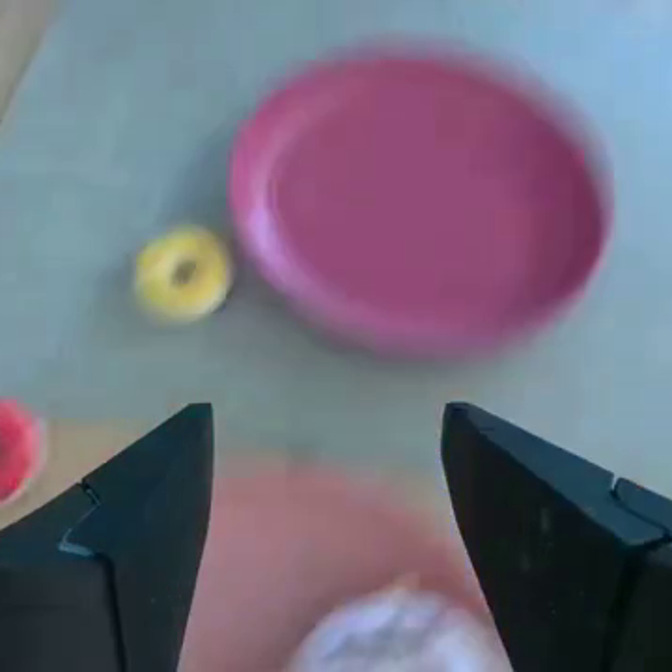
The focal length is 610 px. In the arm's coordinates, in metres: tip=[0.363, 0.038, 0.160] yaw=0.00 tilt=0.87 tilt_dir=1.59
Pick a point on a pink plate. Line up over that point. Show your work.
Pink plate: at (420, 208)
Where the gripper would land: (313, 572)
Error right in the picture ≈ 0.063 m
Error up in the picture ≈ 0.189 m
Picture right, in the arm's axes = (cos(yaw), sin(yaw)) = (cos(0.00), sin(0.00)) = (1.000, 0.000)
Picture up, in the arm's axes = (-sin(yaw), cos(yaw)) = (0.000, 1.000)
Move = error right · picture right + error up · picture up = 0.063 · (1.000, 0.000) + 0.189 · (0.000, 1.000) = (0.063, 0.189) m
Goal = tip + move = (0.363, 0.038) + (0.063, 0.189) = (0.426, 0.227) m
Length of the move = √(0.063² + 0.189²) = 0.199 m
Lined up already (within 0.02 m)? 0.199 ≥ 0.02, so no
